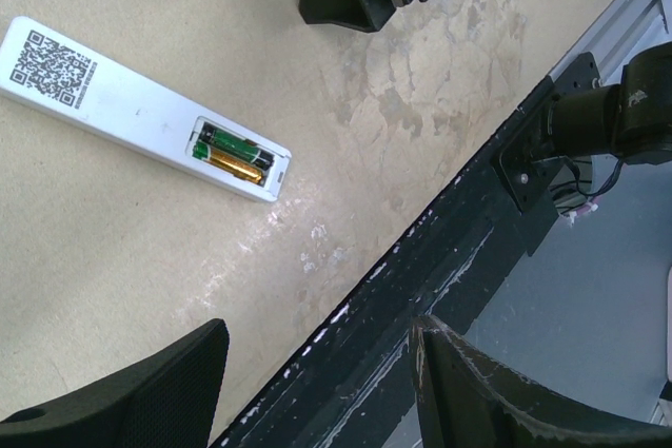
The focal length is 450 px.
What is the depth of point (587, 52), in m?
0.492
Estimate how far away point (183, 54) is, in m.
0.260
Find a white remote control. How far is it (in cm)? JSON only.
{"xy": [51, 74], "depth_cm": 20.7}
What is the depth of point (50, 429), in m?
0.060
